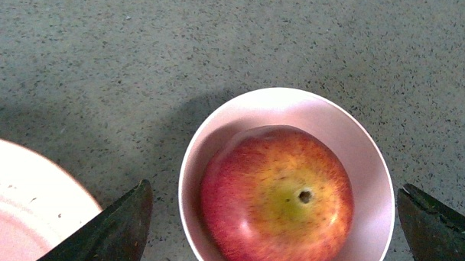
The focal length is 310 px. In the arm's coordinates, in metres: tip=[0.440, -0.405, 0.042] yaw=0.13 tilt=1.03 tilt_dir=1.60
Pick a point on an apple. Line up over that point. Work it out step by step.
Apple: pixel (278, 198)
Spot straight below the gripper: (245, 220)
Gap right in the image ≈ 0.013 m
Gap up in the image ≈ 0.008 m
Image right, in the arm's axes = (cos(yaw), sin(yaw)) = (cos(0.13), sin(0.13)) = (0.992, 0.130)
Image up, in the arm's axes = (-sin(yaw), cos(yaw)) = (-0.130, 0.992)
Move = gap right × image right + gap up × image up = 0.013 × (0.992, 0.130) + 0.008 × (-0.130, 0.992) = (0.012, 0.010) m
Target = tip + move = (0.440, -0.405) + (0.012, 0.010) = (0.452, -0.395) m
Distance to move = √(0.012² + 0.010²) = 0.016 m
Already lined up (within 0.02 m)? 0.016 < 0.02, so yes
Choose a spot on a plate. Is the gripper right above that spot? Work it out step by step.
Plate: pixel (44, 205)
Spot straight below the gripper: (245, 220)
Gap right in the image ≈ -0.106 m
Gap up in the image ≈ 0.013 m
Image right, in the arm's axes = (cos(yaw), sin(yaw)) = (cos(0.13), sin(0.13)) = (0.992, 0.130)
Image up, in the arm's axes = (-sin(yaw), cos(yaw)) = (-0.130, 0.992)
Move = gap right × image right + gap up × image up = -0.106 × (0.992, 0.130) + 0.013 × (-0.130, 0.992) = (-0.107, -0.001) m
Target = tip + move = (0.440, -0.405) + (-0.107, -0.001) = (0.333, -0.406) m
Distance to move = √((-0.107)² + (-0.001)²) = 0.107 m
Lined up (within 0.02 m)? 0.107 ≥ 0.02, so no
